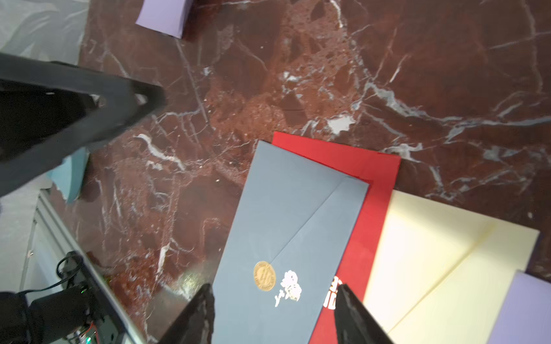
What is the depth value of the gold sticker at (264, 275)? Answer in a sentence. The scene depth at the gold sticker at (264, 275) is 21.1 cm.
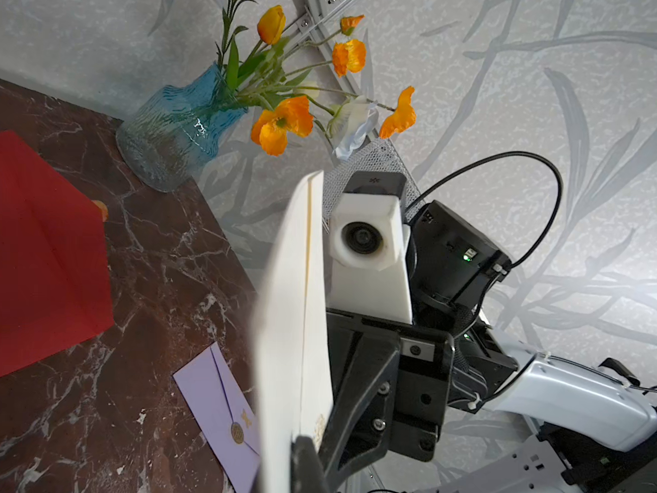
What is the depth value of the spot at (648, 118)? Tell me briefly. The scene depth at the spot at (648, 118) is 69.3 cm.
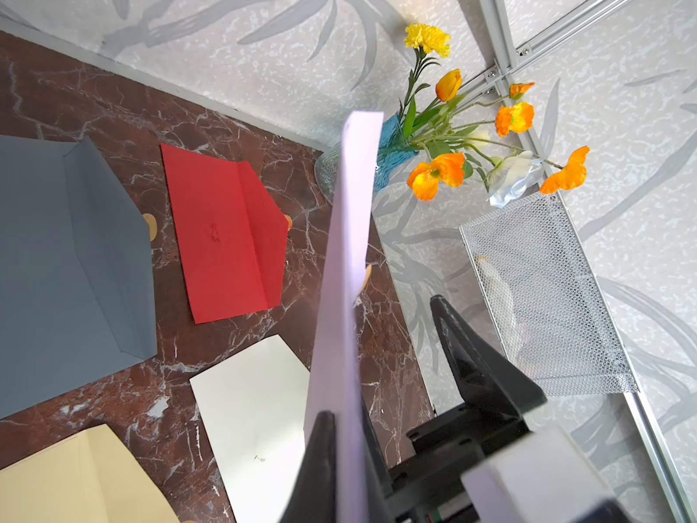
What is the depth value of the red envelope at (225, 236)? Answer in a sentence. The scene depth at the red envelope at (225, 236) is 39.9 cm.
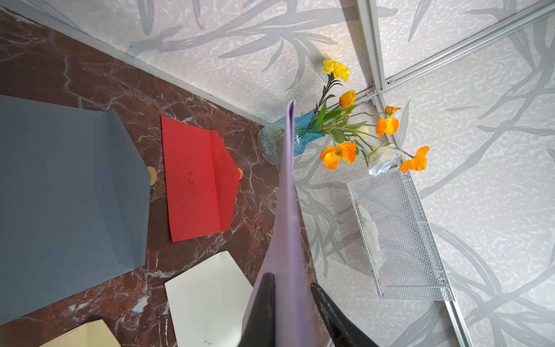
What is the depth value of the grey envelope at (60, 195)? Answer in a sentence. The scene depth at the grey envelope at (60, 195) is 23.1 cm.
